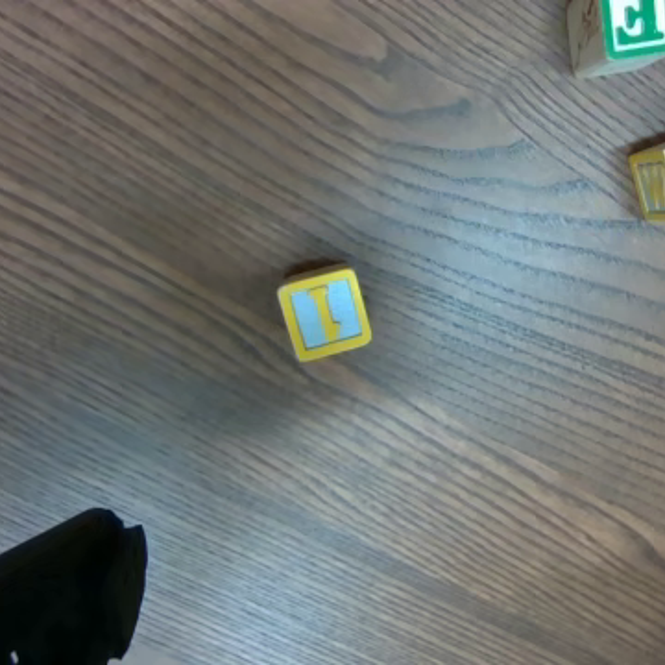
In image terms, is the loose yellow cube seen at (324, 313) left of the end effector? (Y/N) Y
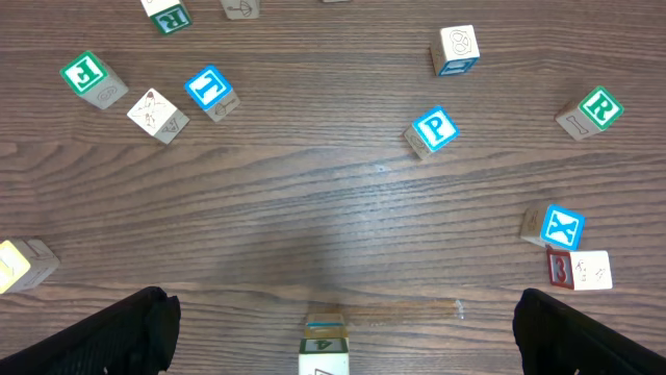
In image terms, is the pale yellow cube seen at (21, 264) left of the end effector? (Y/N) Y
